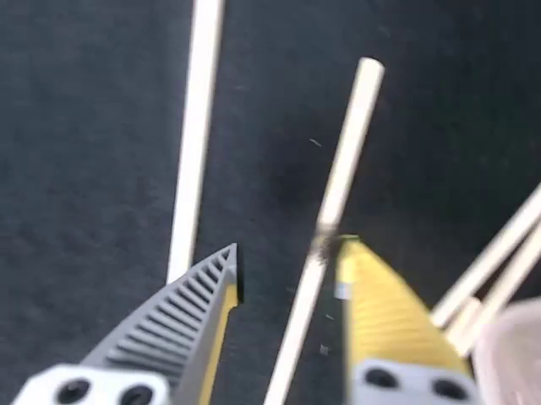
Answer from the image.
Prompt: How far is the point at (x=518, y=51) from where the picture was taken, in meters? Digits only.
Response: 0.125

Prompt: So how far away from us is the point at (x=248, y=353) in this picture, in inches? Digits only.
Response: 6.3

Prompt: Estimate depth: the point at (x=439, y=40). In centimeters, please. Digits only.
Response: 12.5

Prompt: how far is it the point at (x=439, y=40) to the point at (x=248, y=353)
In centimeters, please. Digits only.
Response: 13.7

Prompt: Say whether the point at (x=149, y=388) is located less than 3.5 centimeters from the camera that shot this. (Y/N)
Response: N.

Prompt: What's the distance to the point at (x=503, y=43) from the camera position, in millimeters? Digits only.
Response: 125

